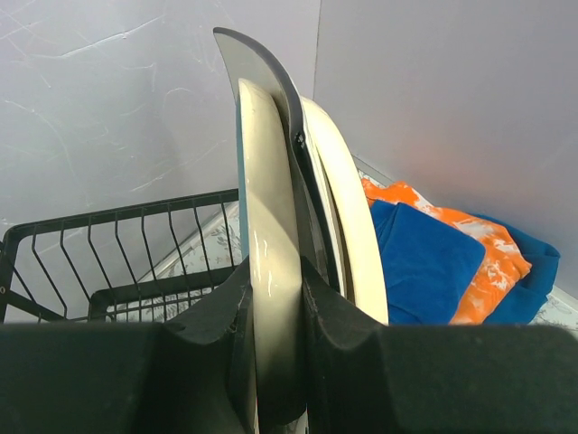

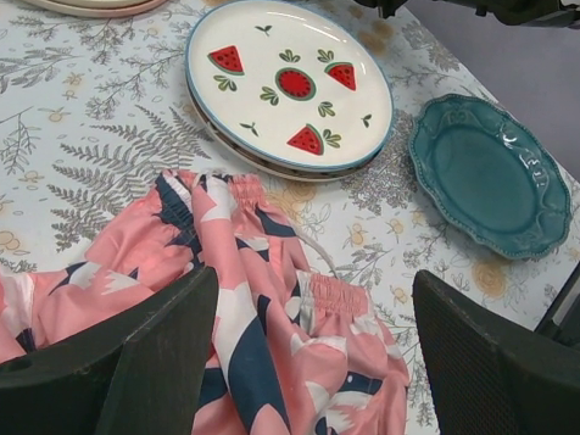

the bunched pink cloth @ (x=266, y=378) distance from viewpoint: 23.1 cm
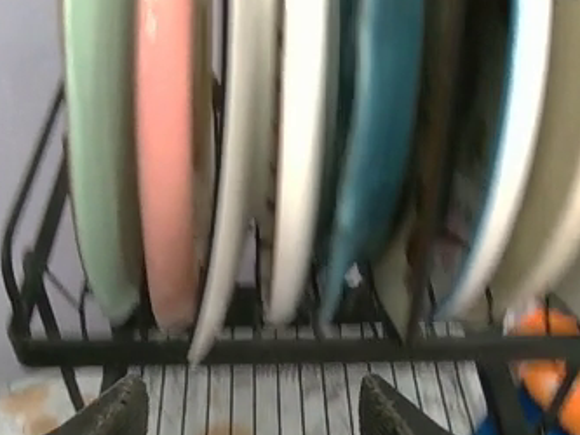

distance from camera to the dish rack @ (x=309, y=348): 25.7 cm
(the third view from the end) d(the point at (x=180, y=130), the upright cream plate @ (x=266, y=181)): 37.8 cm
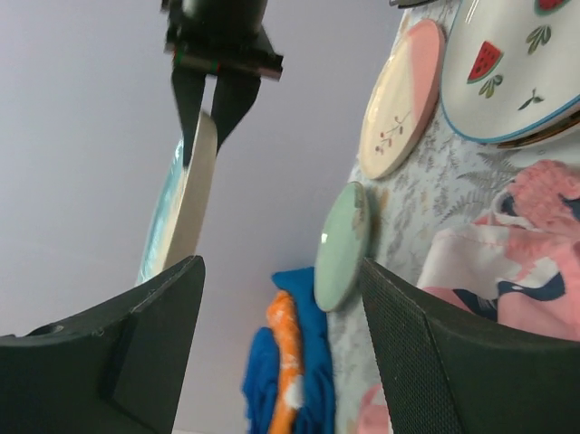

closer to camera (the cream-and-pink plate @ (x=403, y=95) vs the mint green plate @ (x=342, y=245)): the cream-and-pink plate
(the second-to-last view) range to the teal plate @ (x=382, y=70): 21.5 cm
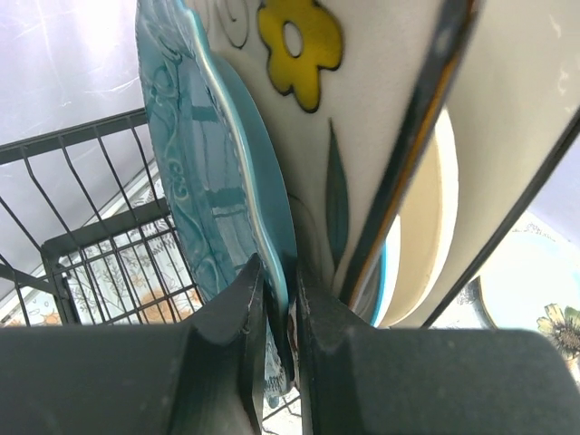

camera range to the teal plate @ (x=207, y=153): 16.5 cm
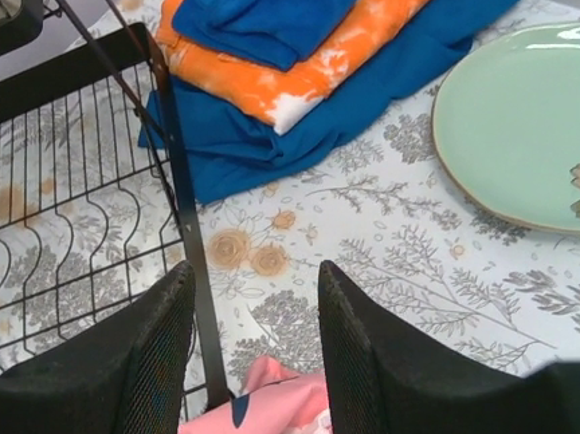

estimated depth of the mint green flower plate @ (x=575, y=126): 42.6 cm
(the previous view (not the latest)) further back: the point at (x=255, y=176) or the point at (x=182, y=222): the point at (x=182, y=222)
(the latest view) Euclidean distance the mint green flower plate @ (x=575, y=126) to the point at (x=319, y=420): 30.2 cm
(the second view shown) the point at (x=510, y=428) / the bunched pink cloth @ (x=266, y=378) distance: 17.2 cm
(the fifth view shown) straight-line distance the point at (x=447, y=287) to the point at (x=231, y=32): 14.7 cm
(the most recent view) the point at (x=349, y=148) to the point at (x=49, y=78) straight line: 33.8 cm
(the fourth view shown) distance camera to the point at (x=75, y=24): 56.3 cm
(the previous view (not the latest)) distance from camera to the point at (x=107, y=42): 32.9 cm
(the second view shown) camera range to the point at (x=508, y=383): 7.2 cm
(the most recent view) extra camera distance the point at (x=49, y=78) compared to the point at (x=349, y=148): 7.9 cm
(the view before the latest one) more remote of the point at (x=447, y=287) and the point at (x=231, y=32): the point at (x=447, y=287)
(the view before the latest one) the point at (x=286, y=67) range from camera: 10.5 cm
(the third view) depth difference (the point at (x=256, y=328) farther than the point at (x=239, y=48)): 5.9 cm
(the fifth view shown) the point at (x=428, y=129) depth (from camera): 7.5 cm
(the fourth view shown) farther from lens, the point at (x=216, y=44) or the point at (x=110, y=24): the point at (x=110, y=24)
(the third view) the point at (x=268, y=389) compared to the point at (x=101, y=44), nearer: the point at (x=101, y=44)
